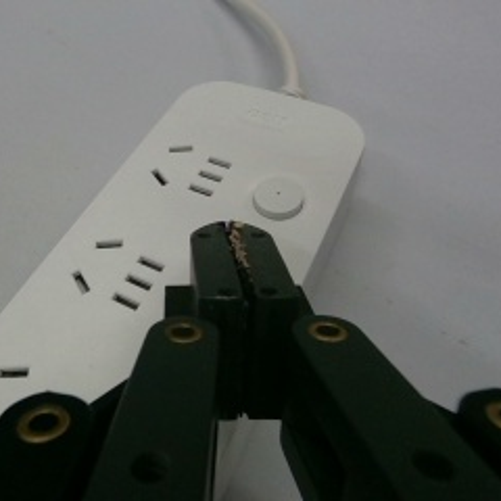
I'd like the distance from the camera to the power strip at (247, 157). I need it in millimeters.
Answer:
144 mm.
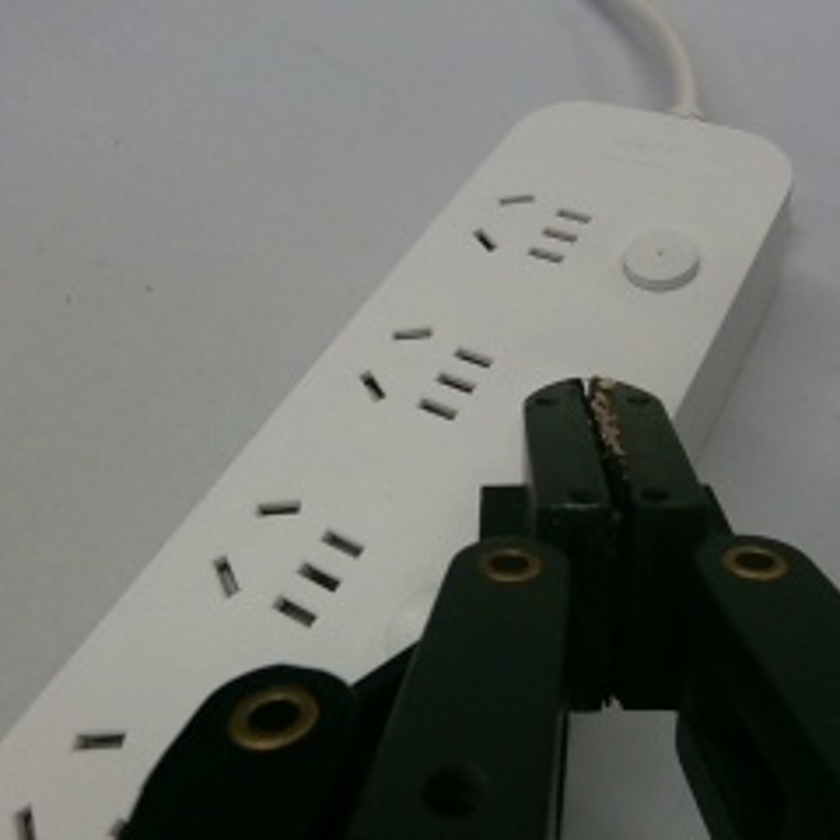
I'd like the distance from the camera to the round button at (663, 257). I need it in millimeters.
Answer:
148 mm.
